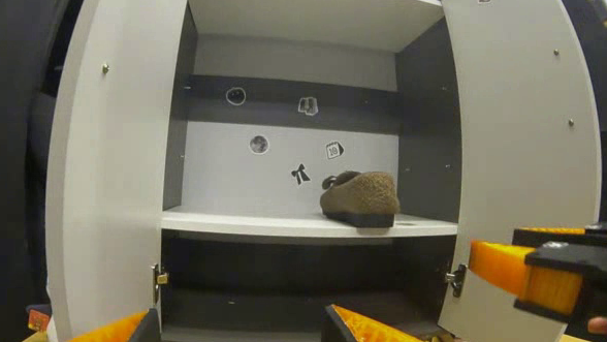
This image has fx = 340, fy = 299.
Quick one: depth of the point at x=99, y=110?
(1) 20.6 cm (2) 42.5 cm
1
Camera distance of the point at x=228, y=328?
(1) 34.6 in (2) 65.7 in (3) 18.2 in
3
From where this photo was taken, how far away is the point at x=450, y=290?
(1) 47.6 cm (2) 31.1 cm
1
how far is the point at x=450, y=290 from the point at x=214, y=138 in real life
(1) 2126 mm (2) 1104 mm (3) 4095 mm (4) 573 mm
4
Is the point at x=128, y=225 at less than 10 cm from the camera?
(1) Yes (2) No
2
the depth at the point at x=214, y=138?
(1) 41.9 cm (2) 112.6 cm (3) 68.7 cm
3
